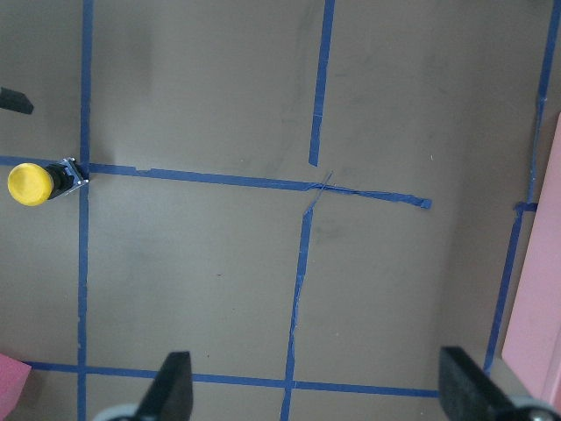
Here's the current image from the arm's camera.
Give me the range from the camera to pixel <202, 288>. In centimeters, please. Tell me briefly. About 46.1 centimeters.
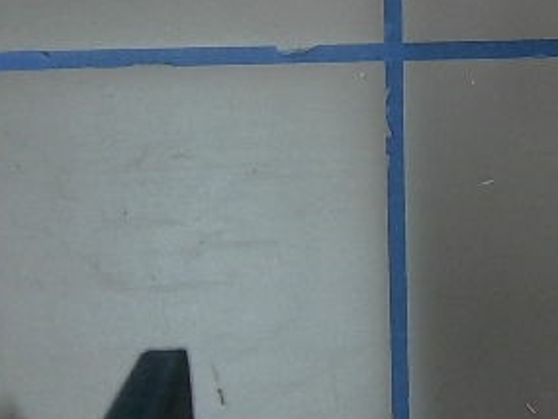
Give me the range from the camera to pixel <237, 257>. In centimeters, please. Tell me briefly. About 52.1 centimeters.
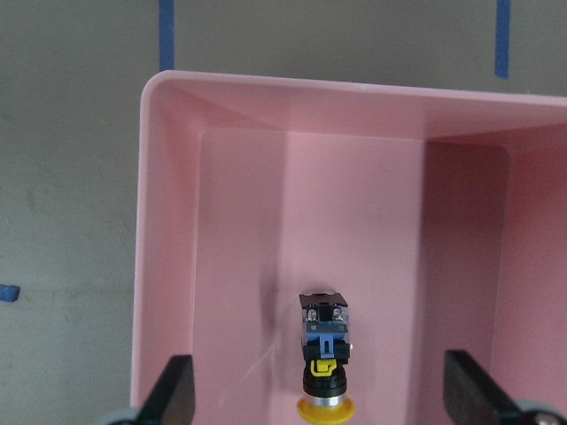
Give me the range from the camera to pixel <89, 120>. In centimeters, please. Tell me briefly. About 28.0 centimeters.
